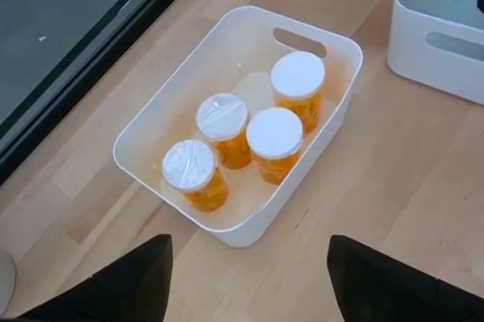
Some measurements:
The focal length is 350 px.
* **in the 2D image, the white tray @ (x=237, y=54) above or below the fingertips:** Above.
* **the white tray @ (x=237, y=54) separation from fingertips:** 0.309 m.
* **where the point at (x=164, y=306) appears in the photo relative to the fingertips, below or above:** Below.
